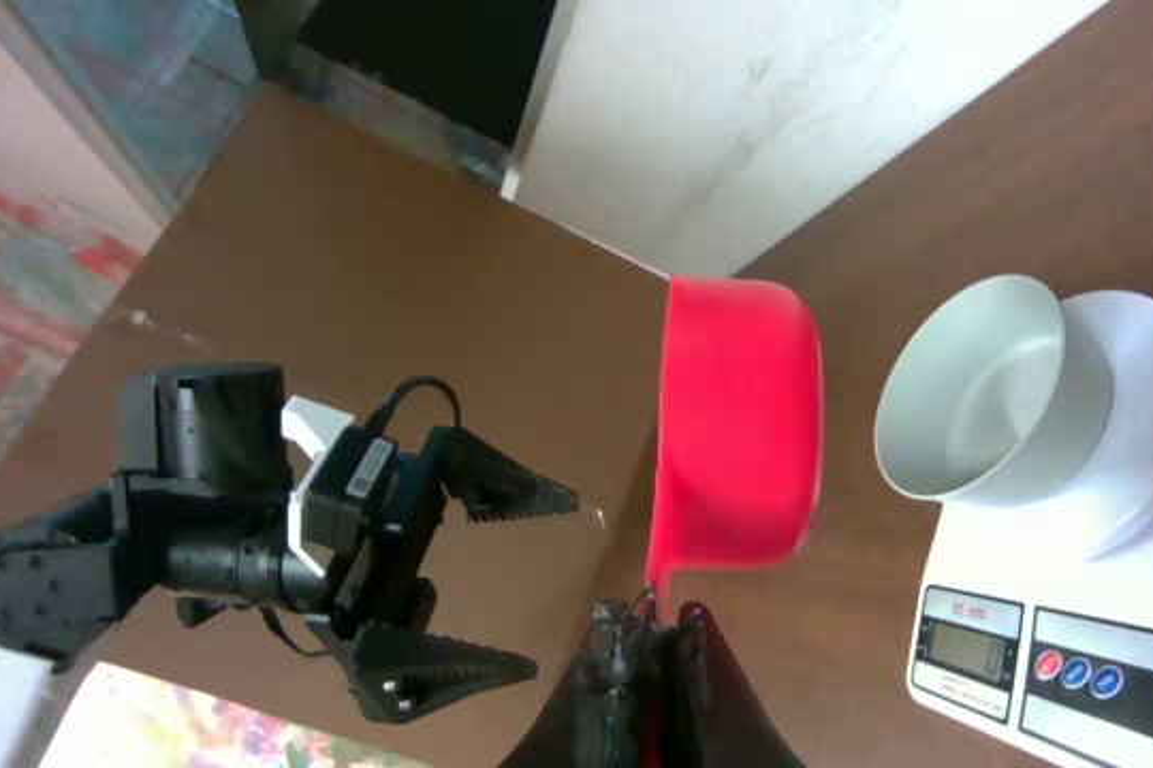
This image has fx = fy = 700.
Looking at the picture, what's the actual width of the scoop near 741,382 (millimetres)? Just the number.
26
